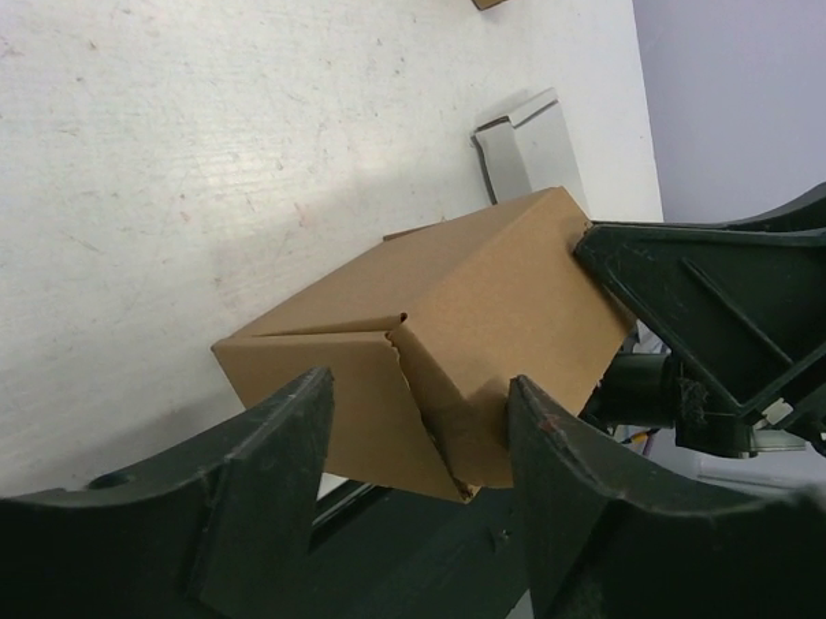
From the hand's current position, the box near (x=469, y=302) is to the right.
From the viewpoint of this photo, the box near (x=469, y=302) is 0.158 m away.
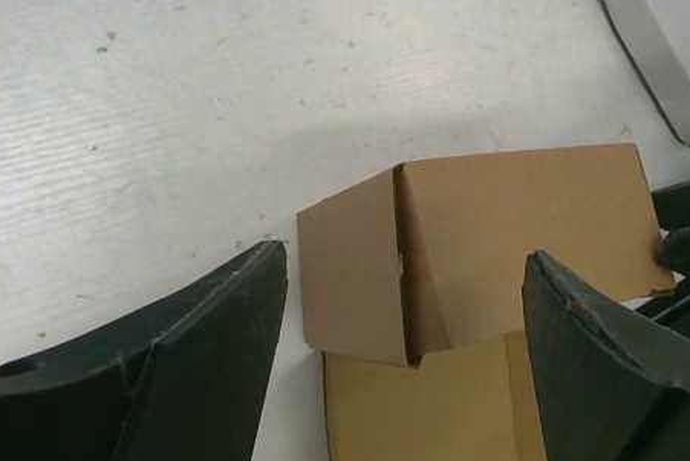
From the hand's current position, the white slab near (x=383, y=6) is to the left.
From the viewpoint of this photo, the white slab near (x=383, y=6) is 0.304 m away.
